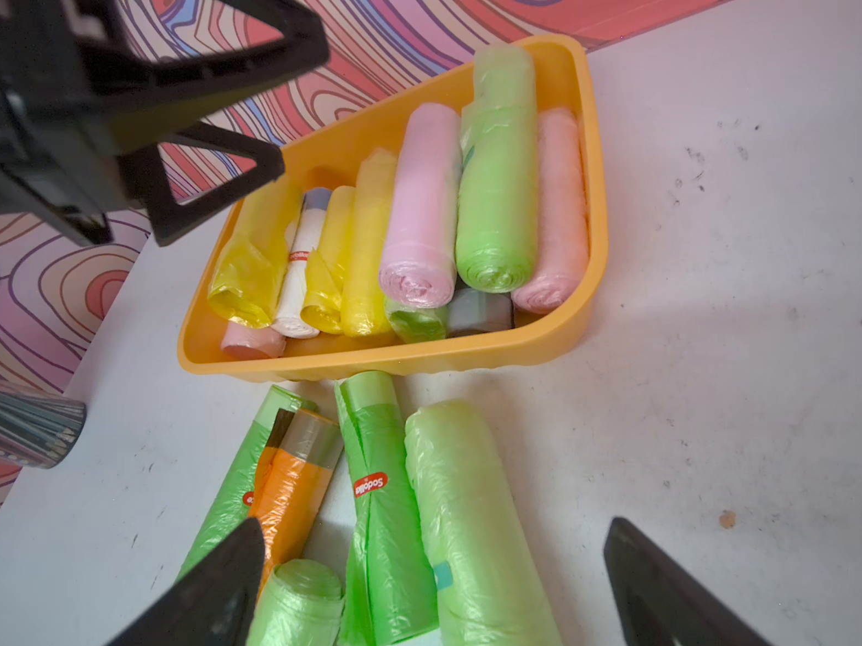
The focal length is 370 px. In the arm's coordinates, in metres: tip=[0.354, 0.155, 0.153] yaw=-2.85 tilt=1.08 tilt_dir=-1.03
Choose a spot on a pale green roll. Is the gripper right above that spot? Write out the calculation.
Pale green roll: at (496, 616)
Spot straight below the gripper: (529, 559)
Gap right in the picture ≈ -0.014 m
Gap up in the picture ≈ -0.021 m
Picture right, in the arm's axes = (cos(yaw), sin(yaw)) = (cos(-2.85), sin(-2.85)) = (-0.958, -0.287)
Picture up, in the arm's axes = (-sin(yaw), cos(yaw)) = (0.287, -0.958)
Move = gap right · picture right + gap up · picture up = -0.014 · (-0.958, -0.287) + (-0.021) · (0.287, -0.958) = (0.007, 0.024) m
New position = tip + move = (0.354, 0.155) + (0.007, 0.024) = (0.361, 0.179) m
Distance to move = √(0.007² + 0.024²) = 0.025 m
Lined up (within 0.02 m)? 0.025 ≥ 0.02, so no
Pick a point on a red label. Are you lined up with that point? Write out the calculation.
Red label: at (375, 481)
Spot straight below the gripper: (529, 559)
Gap right in the picture ≈ -0.086 m
Gap up in the picture ≈ 0.038 m
Picture right, in the arm's axes = (cos(yaw), sin(yaw)) = (cos(-2.85), sin(-2.85)) = (-0.958, -0.287)
Picture up, in the arm's axes = (-sin(yaw), cos(yaw)) = (0.287, -0.958)
Move = gap right · picture right + gap up · picture up = -0.086 · (-0.958, -0.287) + 0.038 · (0.287, -0.958) = (0.093, -0.012) m
New position = tip + move = (0.354, 0.155) + (0.093, -0.012) = (0.447, 0.143) m
Distance to move = √(0.093² + (-0.012)²) = 0.094 m
Lined up (within 0.02 m)? 0.094 ≥ 0.02, so no
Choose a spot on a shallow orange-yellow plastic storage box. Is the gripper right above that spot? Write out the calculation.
Shallow orange-yellow plastic storage box: at (324, 156)
Spot straight below the gripper: (529, 559)
Gap right in the picture ≈ -0.167 m
Gap up in the picture ≈ 0.351 m
Picture right, in the arm's axes = (cos(yaw), sin(yaw)) = (cos(-2.85), sin(-2.85)) = (-0.958, -0.287)
Picture up, in the arm's axes = (-sin(yaw), cos(yaw)) = (0.287, -0.958)
Move = gap right · picture right + gap up · picture up = -0.167 · (-0.958, -0.287) + 0.351 · (0.287, -0.958) = (0.261, -0.288) m
New position = tip + move = (0.354, 0.155) + (0.261, -0.288) = (0.615, -0.133) m
Distance to move = √(0.261² + (-0.288)²) = 0.389 m
Lined up (within 0.02 m)? 0.389 ≥ 0.02, so no
